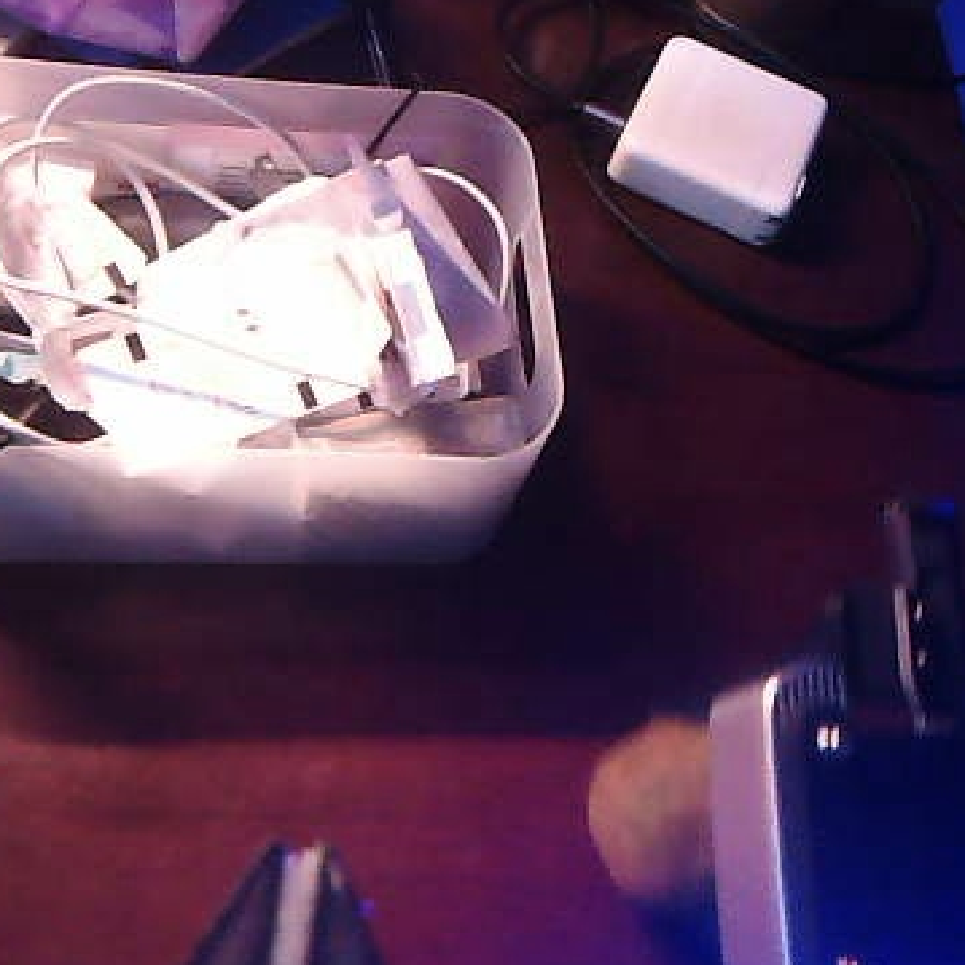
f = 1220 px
Edge to edge, how wide is the white charger at (721,135)? About 79 mm.
Give me the depth of the white charger at (721,135). Approximately 535 mm.
What's the depth of the kiwi at (643,805) in this frame? Approximately 371 mm.
The box at (208,506) is how far from the camera? 388 mm from the camera.
